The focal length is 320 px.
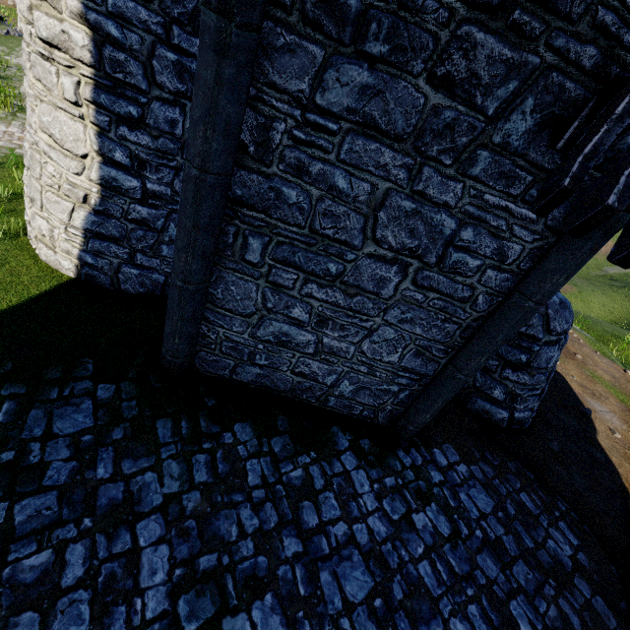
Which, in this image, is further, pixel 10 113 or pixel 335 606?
pixel 10 113

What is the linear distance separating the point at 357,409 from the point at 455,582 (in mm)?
2516

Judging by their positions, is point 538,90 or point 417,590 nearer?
point 538,90

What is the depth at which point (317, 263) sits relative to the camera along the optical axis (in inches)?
151

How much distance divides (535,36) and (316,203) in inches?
83.9

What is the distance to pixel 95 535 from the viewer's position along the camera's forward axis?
3.17m

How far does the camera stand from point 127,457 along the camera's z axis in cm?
378

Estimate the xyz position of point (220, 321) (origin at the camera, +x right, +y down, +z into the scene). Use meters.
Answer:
(-1.34, 0.09, 4.43)

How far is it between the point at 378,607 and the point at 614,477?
6728 millimetres

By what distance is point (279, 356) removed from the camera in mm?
4770

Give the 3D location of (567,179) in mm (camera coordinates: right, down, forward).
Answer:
(2060, -1104, 2570)

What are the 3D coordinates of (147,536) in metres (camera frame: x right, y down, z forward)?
(-1.77, 2.34, 3.32)

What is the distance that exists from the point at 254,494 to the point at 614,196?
4.61m

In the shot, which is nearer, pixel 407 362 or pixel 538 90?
pixel 538 90

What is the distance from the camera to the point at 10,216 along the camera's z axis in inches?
247

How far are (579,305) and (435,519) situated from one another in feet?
138

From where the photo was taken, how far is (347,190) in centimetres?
332

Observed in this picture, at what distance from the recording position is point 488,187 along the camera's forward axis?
127 inches

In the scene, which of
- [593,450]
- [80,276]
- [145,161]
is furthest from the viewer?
[593,450]

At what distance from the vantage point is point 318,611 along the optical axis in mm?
3385

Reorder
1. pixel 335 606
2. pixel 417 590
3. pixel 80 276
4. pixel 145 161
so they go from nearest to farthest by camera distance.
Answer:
1. pixel 335 606
2. pixel 417 590
3. pixel 145 161
4. pixel 80 276

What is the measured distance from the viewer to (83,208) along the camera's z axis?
5.20m

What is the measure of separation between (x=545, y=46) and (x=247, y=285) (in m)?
3.53
